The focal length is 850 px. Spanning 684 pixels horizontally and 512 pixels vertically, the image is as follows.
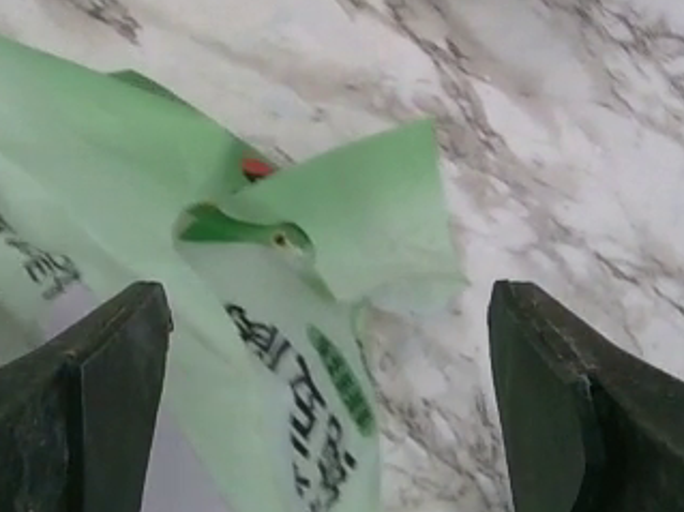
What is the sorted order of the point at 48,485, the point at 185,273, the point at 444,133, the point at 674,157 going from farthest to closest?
the point at 674,157, the point at 444,133, the point at 185,273, the point at 48,485

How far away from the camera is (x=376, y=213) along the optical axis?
36.7 cm

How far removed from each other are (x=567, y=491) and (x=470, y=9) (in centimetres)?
43.1

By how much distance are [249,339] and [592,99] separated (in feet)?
1.037

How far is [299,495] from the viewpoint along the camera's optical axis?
27.4 centimetres

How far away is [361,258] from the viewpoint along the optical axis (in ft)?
1.147

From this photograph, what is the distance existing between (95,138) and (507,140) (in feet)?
0.947

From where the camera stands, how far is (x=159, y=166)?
0.257m

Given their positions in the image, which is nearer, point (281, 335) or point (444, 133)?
point (281, 335)

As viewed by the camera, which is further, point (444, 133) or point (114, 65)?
point (444, 133)

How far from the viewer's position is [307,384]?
28.9 centimetres

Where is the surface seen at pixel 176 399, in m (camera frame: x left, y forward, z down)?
(0.048, 0.250, 0.041)

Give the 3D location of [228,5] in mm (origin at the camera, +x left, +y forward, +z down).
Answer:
(62, 456, -138)

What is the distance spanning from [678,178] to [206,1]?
0.298 m

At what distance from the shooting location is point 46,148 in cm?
24.3

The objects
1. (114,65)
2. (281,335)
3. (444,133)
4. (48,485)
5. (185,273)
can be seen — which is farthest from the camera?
(444,133)

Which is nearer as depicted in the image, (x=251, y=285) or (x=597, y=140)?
(x=251, y=285)

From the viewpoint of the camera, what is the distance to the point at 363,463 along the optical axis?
0.319 metres

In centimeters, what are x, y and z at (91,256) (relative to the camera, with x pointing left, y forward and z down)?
(7.1, 24.3, 0.0)

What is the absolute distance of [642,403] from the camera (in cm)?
9.0

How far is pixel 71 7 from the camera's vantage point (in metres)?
0.435

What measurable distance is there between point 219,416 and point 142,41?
0.830 ft
